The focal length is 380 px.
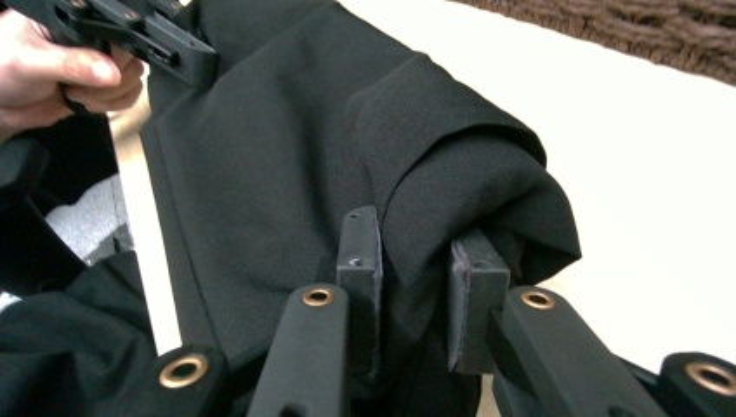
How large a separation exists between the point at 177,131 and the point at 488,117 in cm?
16.9

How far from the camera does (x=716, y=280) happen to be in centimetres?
11.1

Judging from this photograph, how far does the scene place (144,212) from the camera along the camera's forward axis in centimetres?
23.7

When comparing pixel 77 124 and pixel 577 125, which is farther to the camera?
pixel 77 124

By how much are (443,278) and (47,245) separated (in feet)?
1.710

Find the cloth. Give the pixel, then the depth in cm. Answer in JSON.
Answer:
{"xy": [287, 157], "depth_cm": 13.3}

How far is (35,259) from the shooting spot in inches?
16.76

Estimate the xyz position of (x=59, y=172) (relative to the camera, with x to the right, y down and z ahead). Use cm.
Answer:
(-99.3, -11.4, 120.9)

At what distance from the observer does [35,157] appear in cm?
37.8

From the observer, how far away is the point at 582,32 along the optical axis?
0.179 metres

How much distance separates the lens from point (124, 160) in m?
0.287

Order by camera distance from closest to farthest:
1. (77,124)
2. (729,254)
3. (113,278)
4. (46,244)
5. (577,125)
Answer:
(729,254) < (577,125) < (113,278) < (46,244) < (77,124)

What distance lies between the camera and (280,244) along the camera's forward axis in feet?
0.363

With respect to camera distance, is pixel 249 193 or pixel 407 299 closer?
pixel 407 299

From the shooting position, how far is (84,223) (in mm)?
1284

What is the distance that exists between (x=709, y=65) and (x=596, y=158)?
0.055 meters

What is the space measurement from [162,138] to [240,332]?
0.457 feet

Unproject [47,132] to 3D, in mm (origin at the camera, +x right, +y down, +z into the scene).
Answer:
(-957, -226, 1122)
